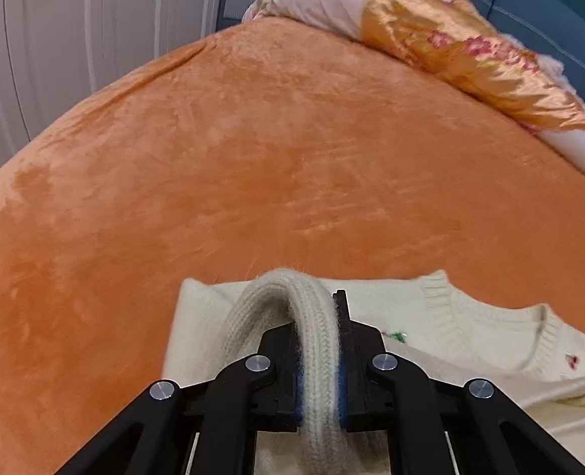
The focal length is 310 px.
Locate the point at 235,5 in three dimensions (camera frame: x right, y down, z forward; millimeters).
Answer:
(-343, -1239, 1317)

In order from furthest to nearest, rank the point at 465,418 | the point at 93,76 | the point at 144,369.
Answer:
the point at 93,76
the point at 144,369
the point at 465,418

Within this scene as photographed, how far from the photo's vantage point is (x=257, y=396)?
7.4 cm

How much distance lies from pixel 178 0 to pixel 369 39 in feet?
3.192

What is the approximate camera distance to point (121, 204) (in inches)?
9.96

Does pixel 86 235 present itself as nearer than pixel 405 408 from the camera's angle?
No

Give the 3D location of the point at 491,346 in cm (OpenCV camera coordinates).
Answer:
(16.3, 9.4, 20.9)

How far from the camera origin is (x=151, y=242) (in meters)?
0.236

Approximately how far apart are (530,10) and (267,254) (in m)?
1.847

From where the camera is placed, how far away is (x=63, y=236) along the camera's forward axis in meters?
0.218

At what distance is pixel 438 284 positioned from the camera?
233 mm

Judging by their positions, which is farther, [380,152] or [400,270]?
[380,152]

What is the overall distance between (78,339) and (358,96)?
0.514m

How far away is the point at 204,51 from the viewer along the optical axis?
0.495m

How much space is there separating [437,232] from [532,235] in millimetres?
180

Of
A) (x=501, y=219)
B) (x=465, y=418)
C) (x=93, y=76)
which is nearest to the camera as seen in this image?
(x=465, y=418)

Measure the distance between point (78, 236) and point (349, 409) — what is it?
256mm

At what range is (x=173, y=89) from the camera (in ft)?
1.275

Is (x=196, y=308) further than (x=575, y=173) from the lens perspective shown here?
No

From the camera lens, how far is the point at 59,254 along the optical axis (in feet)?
0.682

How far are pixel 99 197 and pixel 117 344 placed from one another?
0.145m

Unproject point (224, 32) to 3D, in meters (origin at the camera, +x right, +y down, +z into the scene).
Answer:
(-0.171, -0.474, 0.601)

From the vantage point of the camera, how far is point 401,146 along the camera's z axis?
1.317 feet
